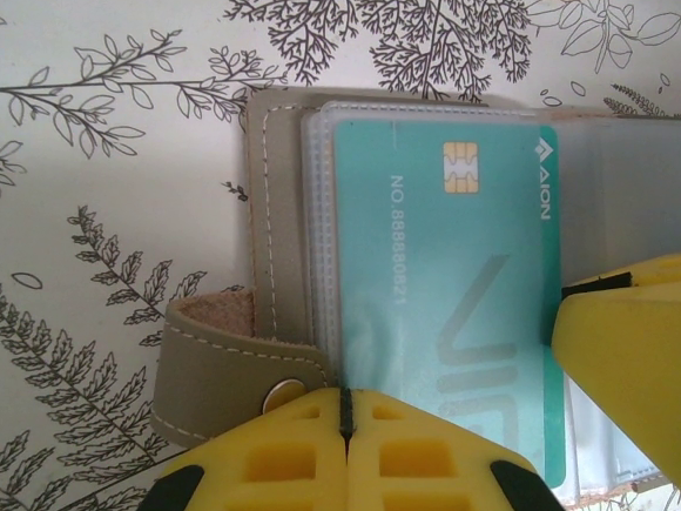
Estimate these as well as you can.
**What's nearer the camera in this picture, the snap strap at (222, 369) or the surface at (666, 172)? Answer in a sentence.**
For the snap strap at (222, 369) versus the surface at (666, 172), closer to the camera is the snap strap at (222, 369).

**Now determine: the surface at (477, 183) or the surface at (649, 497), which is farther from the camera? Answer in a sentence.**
Depth comparison of the surface at (477, 183) and the surface at (649, 497): the farther is the surface at (649, 497).

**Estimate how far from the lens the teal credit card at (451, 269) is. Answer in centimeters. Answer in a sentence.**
The estimated depth of the teal credit card at (451, 269) from the camera is 9.9cm.

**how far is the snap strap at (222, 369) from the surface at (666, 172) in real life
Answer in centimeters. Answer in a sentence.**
Measured point to point, the surface at (666, 172) and the snap strap at (222, 369) are 12.7cm apart.

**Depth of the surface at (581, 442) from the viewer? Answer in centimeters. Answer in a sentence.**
Relative to the camera, the surface at (581, 442) sits at a depth of 11.4cm.

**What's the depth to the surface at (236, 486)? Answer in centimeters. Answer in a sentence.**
Along the camera's viewing axis, the surface at (236, 486) is 6.0cm out.

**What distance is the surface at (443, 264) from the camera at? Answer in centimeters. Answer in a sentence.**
The estimated depth of the surface at (443, 264) from the camera is 9.8cm.

